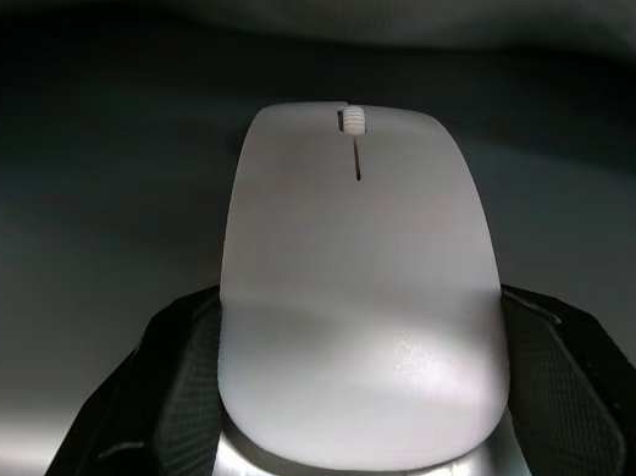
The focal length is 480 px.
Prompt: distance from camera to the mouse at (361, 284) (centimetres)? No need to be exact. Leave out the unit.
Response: 9

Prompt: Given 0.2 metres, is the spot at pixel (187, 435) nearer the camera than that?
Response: yes

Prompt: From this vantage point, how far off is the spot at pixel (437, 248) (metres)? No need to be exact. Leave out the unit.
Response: 0.10

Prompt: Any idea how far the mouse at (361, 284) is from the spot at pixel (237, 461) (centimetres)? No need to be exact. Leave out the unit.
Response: 4

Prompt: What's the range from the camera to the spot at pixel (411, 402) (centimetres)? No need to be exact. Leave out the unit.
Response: 8

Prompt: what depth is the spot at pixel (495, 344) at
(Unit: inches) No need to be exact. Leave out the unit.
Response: 3

